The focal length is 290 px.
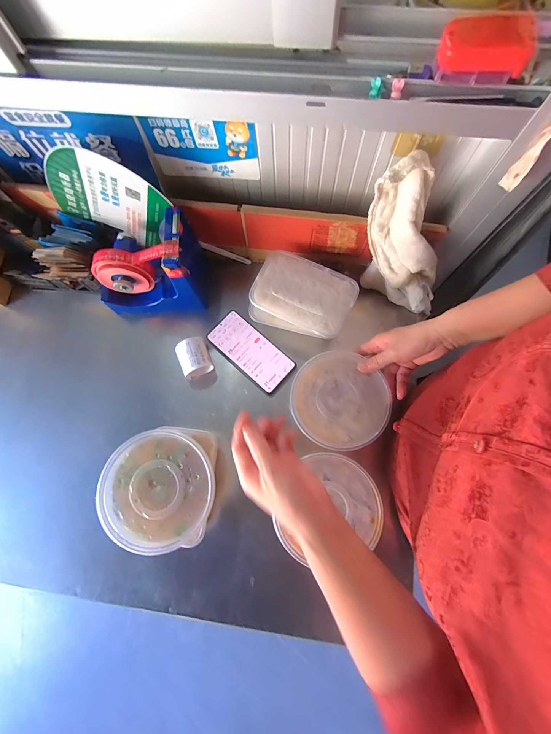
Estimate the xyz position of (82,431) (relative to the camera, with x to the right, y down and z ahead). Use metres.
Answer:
(-0.339, 0.114, 0.515)

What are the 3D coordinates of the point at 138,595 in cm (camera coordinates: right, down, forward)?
(-20.8, 34.7, 44.7)

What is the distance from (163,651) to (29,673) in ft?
1.655

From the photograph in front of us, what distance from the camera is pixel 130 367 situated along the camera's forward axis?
1.780 ft

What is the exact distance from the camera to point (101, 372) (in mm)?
550

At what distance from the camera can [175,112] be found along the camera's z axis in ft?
1.063

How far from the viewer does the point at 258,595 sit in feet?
1.458

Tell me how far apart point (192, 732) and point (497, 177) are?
6.304 ft

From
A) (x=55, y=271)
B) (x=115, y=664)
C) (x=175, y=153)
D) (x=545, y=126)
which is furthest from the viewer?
(x=115, y=664)

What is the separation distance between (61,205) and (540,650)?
71.7 cm

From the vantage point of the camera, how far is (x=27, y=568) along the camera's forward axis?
0.458 m

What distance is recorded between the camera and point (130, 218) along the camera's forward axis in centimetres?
48.2

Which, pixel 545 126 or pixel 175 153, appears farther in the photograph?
pixel 175 153

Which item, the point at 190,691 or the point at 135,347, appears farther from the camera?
the point at 190,691

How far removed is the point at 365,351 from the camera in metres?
0.455

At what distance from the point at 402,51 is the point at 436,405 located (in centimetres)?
36.7

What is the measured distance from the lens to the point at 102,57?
311 millimetres

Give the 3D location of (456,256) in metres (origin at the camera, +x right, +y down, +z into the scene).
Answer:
(0.295, -0.180, 0.481)

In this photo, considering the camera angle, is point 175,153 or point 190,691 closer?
point 175,153

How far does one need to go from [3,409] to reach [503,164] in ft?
2.696

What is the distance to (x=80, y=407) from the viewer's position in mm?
533

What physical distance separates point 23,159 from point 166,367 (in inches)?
14.98

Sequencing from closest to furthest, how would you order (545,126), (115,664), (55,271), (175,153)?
(545,126) < (175,153) < (55,271) < (115,664)
